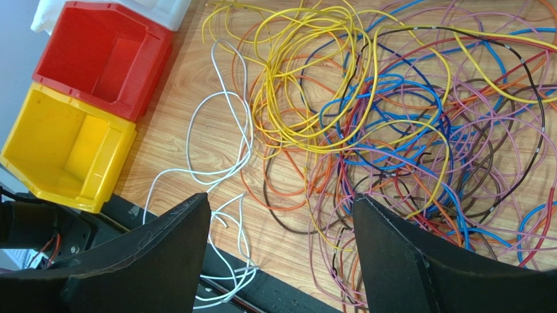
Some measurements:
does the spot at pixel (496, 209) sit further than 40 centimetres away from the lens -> No
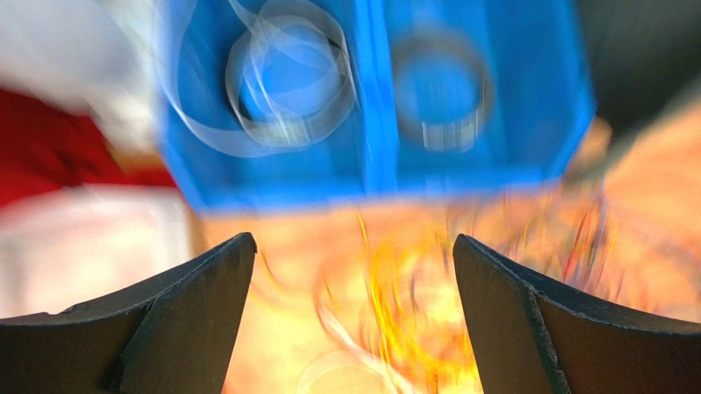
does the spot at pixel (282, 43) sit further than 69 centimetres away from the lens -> No
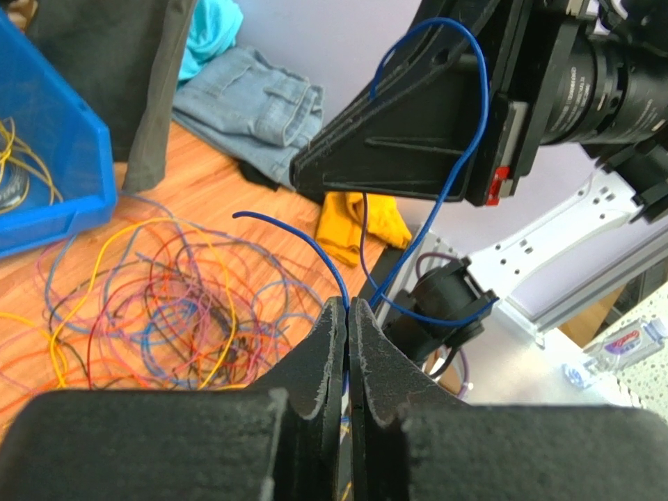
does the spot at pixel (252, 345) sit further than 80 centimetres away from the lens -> No
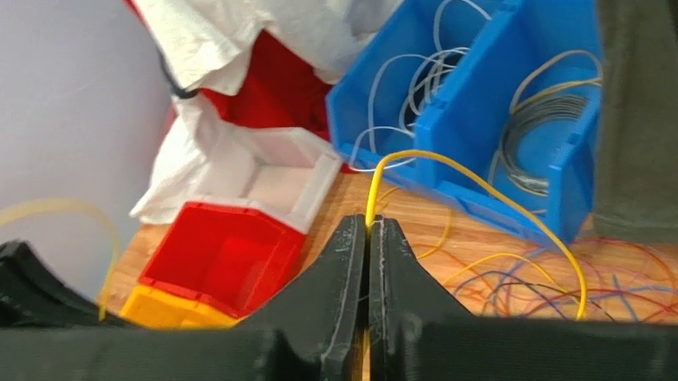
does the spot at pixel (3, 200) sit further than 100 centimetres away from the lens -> No
